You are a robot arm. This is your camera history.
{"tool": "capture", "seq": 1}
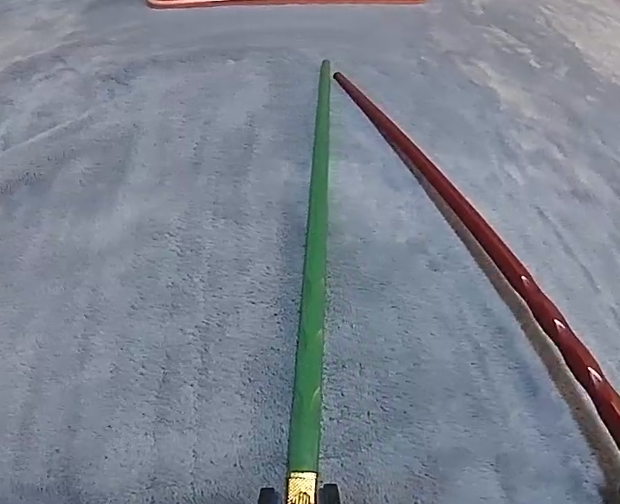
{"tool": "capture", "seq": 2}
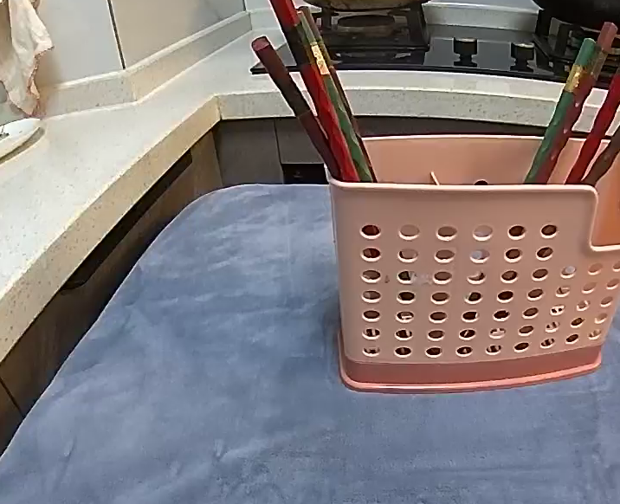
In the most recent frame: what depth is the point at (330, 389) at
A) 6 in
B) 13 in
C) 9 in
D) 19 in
B
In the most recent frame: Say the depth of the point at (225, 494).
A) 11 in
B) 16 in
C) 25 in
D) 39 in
A
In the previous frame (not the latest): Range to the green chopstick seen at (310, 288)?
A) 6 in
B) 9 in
A
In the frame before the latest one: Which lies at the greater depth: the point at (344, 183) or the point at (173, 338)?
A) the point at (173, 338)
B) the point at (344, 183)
B
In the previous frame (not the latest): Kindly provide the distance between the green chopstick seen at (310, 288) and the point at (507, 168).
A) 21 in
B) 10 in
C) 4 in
C
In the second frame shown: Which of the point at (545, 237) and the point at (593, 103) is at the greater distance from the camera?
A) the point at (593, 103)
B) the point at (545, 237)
A
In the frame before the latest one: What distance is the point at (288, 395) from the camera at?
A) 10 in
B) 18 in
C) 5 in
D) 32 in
C
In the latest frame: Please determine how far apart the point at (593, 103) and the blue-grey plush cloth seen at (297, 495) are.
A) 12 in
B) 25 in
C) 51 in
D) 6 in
B
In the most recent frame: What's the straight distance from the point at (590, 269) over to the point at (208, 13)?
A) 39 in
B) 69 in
A
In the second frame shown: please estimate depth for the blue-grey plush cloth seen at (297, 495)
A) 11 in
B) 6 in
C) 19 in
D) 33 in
A
